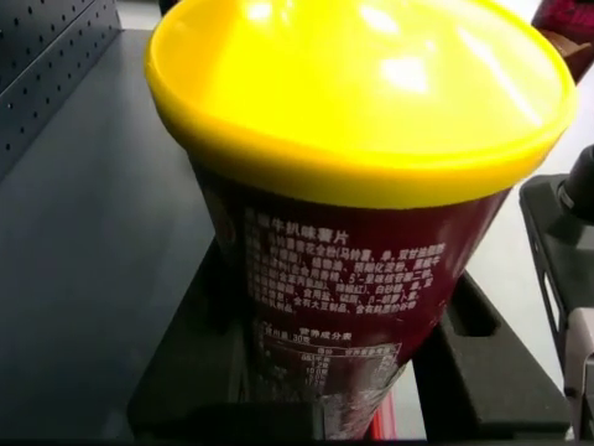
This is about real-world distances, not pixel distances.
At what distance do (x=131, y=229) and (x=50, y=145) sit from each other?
0.498ft

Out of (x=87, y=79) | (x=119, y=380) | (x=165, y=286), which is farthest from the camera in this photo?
(x=87, y=79)

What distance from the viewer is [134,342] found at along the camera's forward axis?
0.778 feet

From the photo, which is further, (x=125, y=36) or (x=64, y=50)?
(x=125, y=36)

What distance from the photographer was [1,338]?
0.24m

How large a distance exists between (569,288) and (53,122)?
0.56 meters

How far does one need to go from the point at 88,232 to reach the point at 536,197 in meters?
0.52

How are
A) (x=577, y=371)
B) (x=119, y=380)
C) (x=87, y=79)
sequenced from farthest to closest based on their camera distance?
(x=87, y=79) > (x=577, y=371) > (x=119, y=380)

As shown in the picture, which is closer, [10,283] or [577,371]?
[10,283]

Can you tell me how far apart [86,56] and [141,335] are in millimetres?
370

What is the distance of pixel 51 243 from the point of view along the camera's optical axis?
29.1cm

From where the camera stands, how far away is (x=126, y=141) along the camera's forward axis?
38.0 centimetres

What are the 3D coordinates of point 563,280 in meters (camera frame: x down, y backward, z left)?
(0.063, -0.443, -0.292)

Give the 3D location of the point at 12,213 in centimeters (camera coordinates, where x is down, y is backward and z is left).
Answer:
(-0.7, -31.2, 22.1)

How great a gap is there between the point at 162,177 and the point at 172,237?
0.07 meters

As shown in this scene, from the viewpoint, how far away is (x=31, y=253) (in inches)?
11.18

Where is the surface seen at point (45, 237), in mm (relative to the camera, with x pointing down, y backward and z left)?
(11, -296, 185)

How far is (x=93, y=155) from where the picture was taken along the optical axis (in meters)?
0.37

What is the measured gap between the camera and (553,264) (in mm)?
460

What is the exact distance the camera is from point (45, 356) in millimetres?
231

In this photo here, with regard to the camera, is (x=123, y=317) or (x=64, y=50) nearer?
(x=123, y=317)

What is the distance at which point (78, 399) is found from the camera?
0.21m

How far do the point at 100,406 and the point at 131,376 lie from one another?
0.02 metres
